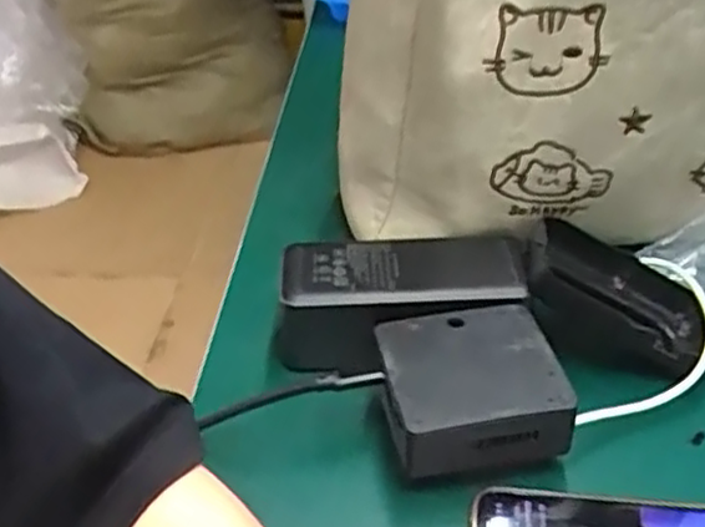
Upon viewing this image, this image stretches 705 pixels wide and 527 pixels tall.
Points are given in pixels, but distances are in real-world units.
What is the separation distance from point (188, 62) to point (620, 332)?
177.0cm

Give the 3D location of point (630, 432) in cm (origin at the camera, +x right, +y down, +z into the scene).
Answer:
(13.2, 8.1, 39.8)

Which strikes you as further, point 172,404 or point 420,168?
point 420,168

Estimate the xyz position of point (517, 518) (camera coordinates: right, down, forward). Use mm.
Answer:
(70, 108, 354)

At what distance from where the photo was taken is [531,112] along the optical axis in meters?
0.428

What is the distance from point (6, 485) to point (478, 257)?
275mm

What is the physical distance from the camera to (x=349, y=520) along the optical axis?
37.3cm

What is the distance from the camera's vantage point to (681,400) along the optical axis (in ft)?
1.351

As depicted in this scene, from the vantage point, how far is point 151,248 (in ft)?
6.124

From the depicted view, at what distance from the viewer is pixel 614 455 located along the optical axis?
0.394 meters

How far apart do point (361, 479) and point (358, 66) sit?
0.748ft

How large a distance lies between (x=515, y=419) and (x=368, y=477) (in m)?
0.079

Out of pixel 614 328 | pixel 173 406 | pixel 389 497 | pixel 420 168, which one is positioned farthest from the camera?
pixel 420 168

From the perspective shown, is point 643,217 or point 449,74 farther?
point 643,217

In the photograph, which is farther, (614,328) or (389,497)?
(614,328)

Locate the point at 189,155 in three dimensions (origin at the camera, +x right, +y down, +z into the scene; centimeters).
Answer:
(-40.7, -27.1, 207.9)

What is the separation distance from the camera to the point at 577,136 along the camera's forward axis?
0.440 m

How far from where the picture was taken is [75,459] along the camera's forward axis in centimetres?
27.0

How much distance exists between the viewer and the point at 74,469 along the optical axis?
10.61 inches

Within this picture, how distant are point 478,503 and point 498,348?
0.237 feet

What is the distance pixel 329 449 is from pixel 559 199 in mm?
186

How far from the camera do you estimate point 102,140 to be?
7.057 feet

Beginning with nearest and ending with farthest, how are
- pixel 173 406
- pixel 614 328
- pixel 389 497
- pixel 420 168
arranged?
pixel 173 406 < pixel 389 497 < pixel 614 328 < pixel 420 168
